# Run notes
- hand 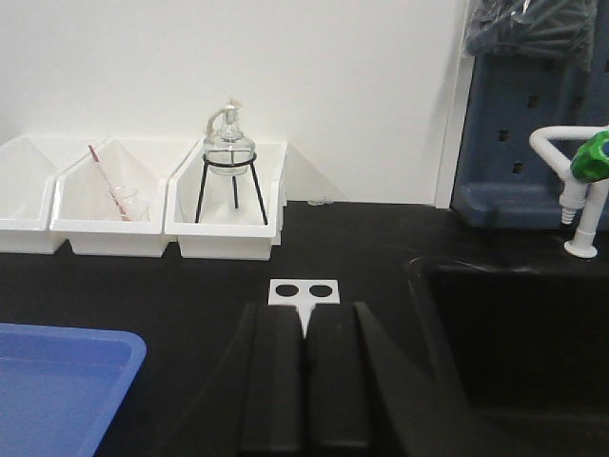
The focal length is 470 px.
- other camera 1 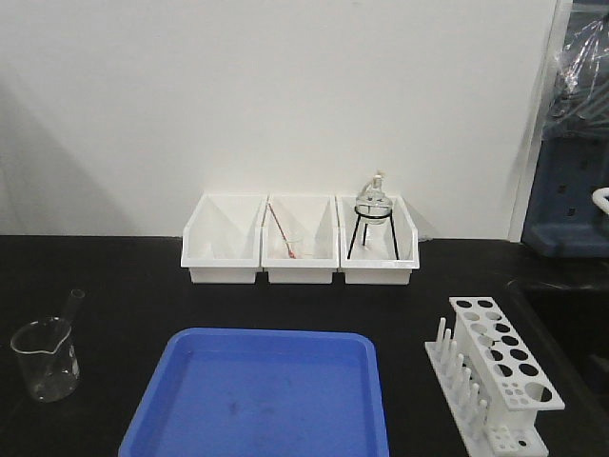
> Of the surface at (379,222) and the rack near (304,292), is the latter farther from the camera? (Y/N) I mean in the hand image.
N.
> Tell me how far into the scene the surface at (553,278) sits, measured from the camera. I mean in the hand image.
67.9 cm.
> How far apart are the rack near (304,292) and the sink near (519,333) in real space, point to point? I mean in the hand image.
42.0 cm.
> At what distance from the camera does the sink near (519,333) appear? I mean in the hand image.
71.8 cm.
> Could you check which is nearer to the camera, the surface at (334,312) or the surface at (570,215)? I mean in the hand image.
The surface at (334,312).
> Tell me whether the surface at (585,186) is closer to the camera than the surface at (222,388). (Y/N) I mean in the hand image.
N.
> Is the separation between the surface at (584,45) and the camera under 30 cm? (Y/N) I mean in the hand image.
N.
